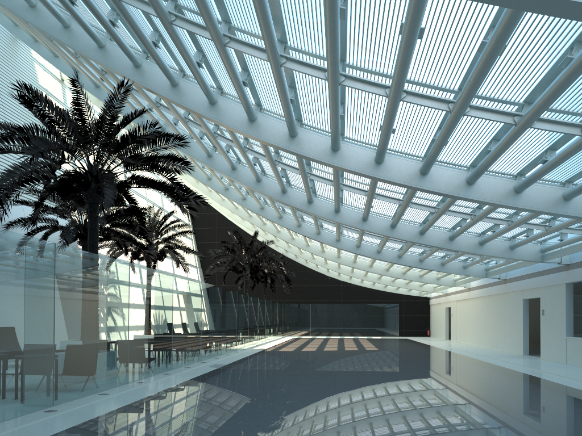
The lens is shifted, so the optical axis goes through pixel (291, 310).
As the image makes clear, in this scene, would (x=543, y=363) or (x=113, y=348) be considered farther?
(x=543, y=363)

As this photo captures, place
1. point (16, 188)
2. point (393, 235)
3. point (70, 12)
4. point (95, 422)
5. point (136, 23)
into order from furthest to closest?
1. point (393, 235)
2. point (16, 188)
3. point (70, 12)
4. point (136, 23)
5. point (95, 422)

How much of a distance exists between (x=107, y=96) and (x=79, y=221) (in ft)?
14.9

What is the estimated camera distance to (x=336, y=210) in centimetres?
1620

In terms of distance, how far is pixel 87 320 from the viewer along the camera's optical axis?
9059mm

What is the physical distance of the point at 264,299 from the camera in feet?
98.9

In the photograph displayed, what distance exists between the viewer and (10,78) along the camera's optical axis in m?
19.6

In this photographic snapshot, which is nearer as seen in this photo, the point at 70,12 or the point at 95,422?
the point at 95,422

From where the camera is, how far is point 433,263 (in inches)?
870

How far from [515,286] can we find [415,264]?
13.7ft

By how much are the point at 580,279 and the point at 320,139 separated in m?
9.70

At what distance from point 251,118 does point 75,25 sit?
4.64 meters

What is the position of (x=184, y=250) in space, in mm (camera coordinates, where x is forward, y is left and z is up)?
(23634, 5083, 2867)

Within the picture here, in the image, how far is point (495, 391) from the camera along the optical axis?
1019cm

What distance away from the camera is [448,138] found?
324 inches

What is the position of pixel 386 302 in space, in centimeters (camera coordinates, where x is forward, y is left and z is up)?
(4078, -783, 60)

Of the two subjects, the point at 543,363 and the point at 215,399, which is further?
the point at 543,363

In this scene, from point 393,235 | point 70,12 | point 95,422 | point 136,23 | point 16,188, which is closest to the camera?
point 95,422

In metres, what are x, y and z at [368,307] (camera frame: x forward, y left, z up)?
(39.64, -6.21, 0.22)

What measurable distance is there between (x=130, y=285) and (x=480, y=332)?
2025cm

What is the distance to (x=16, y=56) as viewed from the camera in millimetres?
20383

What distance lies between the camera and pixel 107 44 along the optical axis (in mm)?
10990

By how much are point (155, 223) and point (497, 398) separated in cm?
1766
